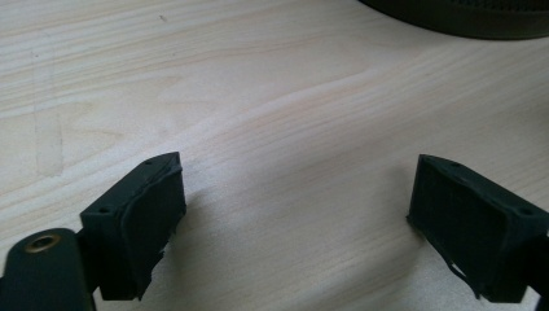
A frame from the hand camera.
Say the depth of the spot at pixel (245, 148). Round it. Answer: roughly 12 centimetres
What is the distance between the camera and the spot at pixel (66, 196)? Round it. Answer: roughly 11 centimetres
If I'm looking through this camera, how far away is the spot at pixel (484, 228)? Round it. Answer: roughly 7 centimetres
How much distance separates the camera from the spot at pixel (222, 255)? Round it. Answer: roughly 10 centimetres
How far is the spot at pixel (45, 167) from where the picture was taken? Round it. Answer: roughly 11 centimetres
